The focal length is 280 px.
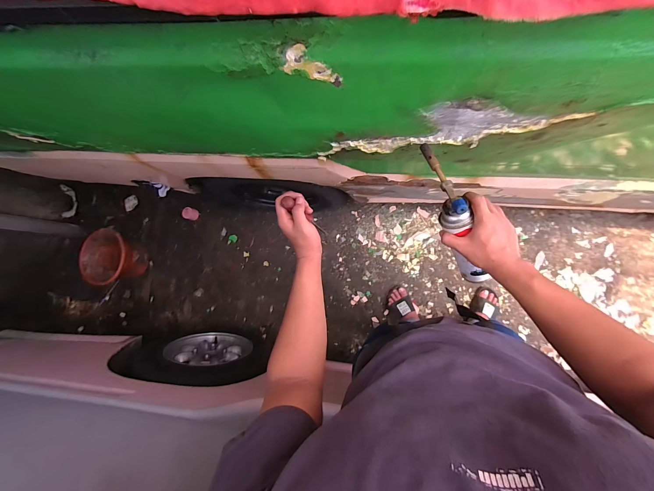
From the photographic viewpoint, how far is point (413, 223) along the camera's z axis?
1.287 meters

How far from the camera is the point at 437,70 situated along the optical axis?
0.351 m

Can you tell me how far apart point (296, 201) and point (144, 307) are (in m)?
1.347

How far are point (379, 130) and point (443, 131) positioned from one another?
0.106 m

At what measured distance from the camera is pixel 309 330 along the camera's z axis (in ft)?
1.481

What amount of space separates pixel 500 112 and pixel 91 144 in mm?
800

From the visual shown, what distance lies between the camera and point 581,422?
0.214 meters

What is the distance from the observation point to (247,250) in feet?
4.594

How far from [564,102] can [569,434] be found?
0.411 m

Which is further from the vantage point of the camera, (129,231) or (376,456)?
(129,231)

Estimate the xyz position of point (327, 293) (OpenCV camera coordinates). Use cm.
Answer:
(0.1, 22.2, 131.8)

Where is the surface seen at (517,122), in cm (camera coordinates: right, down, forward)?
(29.5, -19.1, 43.7)

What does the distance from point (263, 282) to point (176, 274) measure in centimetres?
46.5

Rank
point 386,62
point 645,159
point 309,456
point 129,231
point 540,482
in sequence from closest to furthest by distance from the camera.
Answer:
point 540,482 → point 309,456 → point 386,62 → point 645,159 → point 129,231

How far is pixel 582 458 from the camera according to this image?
7.24 inches

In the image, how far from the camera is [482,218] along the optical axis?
44.7 centimetres

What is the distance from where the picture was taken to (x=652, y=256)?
3.771ft

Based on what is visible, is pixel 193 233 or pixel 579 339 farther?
pixel 193 233

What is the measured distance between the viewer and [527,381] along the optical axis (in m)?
0.284

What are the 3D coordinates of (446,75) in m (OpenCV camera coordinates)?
(0.152, -0.216, 0.358)

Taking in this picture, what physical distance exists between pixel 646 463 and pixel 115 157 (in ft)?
3.211

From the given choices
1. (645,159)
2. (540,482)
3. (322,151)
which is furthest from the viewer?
(645,159)

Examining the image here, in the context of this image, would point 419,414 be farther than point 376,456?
Yes
